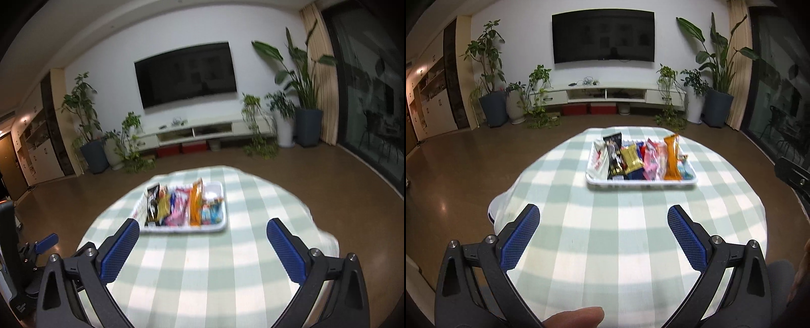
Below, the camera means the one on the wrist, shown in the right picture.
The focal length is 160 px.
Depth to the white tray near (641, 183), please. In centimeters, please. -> 34.0 centimeters
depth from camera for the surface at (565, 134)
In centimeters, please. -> 163.2 centimeters
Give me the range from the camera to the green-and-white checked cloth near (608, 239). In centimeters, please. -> 26.6 centimeters
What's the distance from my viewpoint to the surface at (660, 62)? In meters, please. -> 1.714 meters
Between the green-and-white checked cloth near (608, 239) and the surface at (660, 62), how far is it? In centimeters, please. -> 224.0 centimeters
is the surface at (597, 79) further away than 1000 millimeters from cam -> Yes
